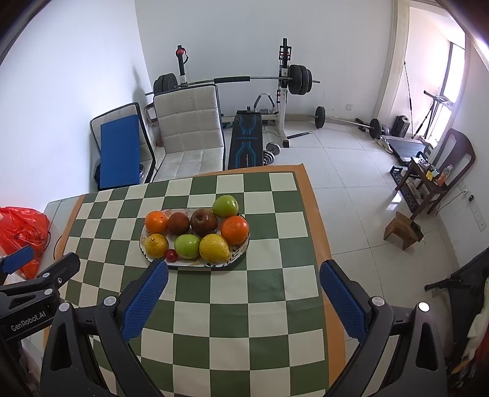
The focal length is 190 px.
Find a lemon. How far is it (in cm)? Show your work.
Pixel: (213, 248)
Edges: (199, 247), (228, 247)
Size in the image = 228 − 199 = 29 px
Actual size ≈ 6.1 cm
Distance = focal length × actual size ÷ size in the image = 190 × 6.1 ÷ 29 = 40.0 cm
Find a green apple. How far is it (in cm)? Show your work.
Pixel: (225, 207)
Edges: (212, 210), (237, 202)
Size in the image = √((237 − 212)² + (210 − 202)²) = 26 px
Actual size ≈ 6.2 cm
Distance = focal length × actual size ÷ size in the image = 190 × 6.2 ÷ 26 = 45.3 cm
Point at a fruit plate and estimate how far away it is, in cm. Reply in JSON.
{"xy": [237, 251], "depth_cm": 41.2}
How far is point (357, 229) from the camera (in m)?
1.231
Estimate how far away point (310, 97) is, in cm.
194.3
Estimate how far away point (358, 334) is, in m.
0.058
